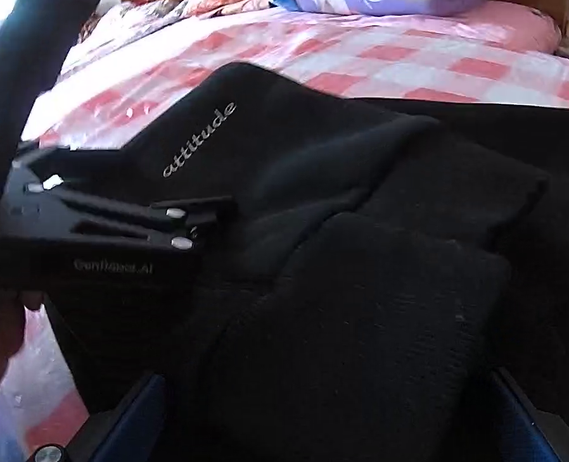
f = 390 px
[INFO] pixel (205,319) distance from viewpoint: 4.9 inches
[INFO] greater camera distance (pixel (355,457), pixel (485,19)): Pixel (485,19)
[INFO] pixel (232,404) depth value: 4.0 inches
[INFO] distance from camera to pixel (277,264): 5.2 inches
[INFO] lens-to-pixel (485,207) distance: 4.9 inches
[INFO] pixel (310,405)–pixel (485,19) distance: 48.8 inches
[INFO] pixel (310,405) distance to camera: 3.7 inches
